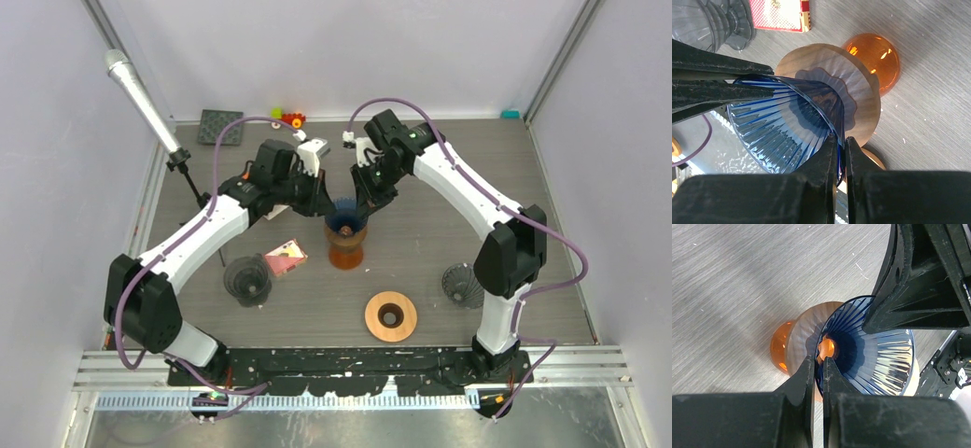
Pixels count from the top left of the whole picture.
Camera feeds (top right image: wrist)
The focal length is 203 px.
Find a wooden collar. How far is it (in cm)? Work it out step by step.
Position in the image: (858, 79)
Endpoints: (796, 49), (878, 121)
Apparent span = √((878 − 796)² + (121 − 49)²) = 109 px
Physical span ≈ 8.8 cm
Distance from the camera = focal length × physical span / apparent span = 203 × 8.8 / 109 = 16.4 cm
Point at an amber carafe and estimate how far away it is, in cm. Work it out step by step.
Position in the image: (876, 54)
Endpoints: (858, 34), (896, 83)
Apparent span = √((896 − 858)² + (83 − 34)²) = 62 px
Physical span ≈ 8.1 cm
Distance from the camera = focal length × physical span / apparent span = 203 × 8.1 / 62 = 26.5 cm
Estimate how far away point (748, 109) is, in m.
0.15
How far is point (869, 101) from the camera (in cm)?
15.7
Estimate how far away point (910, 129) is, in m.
0.31
